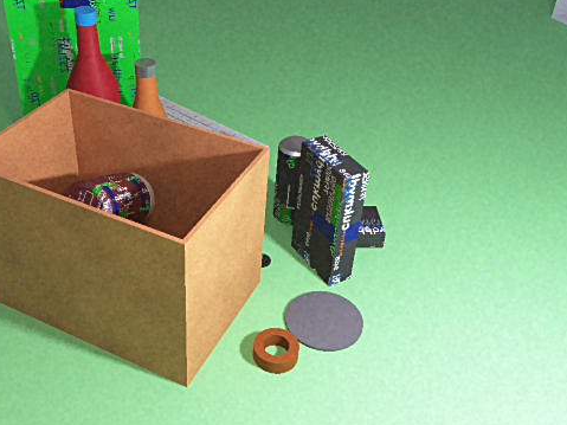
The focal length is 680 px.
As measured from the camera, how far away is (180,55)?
1.492 meters

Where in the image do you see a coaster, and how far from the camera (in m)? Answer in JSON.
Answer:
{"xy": [323, 321], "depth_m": 0.894}

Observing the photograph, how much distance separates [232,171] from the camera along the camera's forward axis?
0.848 metres

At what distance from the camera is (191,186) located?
0.893 m

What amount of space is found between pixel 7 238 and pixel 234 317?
0.301 meters

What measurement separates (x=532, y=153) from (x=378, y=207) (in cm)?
35.4

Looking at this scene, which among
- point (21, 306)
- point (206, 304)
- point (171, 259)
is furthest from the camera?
point (21, 306)

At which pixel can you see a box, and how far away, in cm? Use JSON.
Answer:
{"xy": [328, 208], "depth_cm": 89.0}

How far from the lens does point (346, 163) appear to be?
0.863 m

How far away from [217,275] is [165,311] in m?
0.075

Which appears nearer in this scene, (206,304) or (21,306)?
(206,304)

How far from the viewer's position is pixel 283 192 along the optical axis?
1.009 metres

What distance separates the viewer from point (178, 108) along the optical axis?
1273 millimetres

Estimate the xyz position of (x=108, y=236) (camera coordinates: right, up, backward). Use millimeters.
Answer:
(-184, -25, -706)

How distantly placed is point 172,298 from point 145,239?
7.6 cm

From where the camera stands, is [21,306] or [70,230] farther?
[21,306]

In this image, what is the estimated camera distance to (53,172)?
3.001 feet

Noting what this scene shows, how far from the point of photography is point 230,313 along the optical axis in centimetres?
86.5

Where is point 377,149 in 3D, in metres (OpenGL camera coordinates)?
(0.167, 0.113, -1.237)
